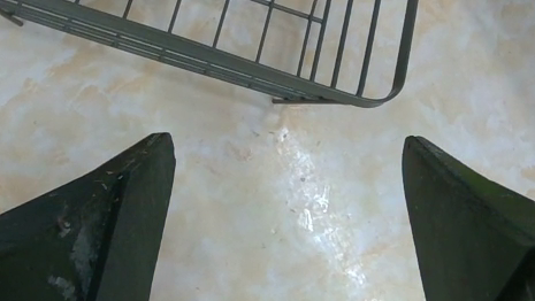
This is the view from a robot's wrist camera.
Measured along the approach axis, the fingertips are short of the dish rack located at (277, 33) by 7.4 inches.
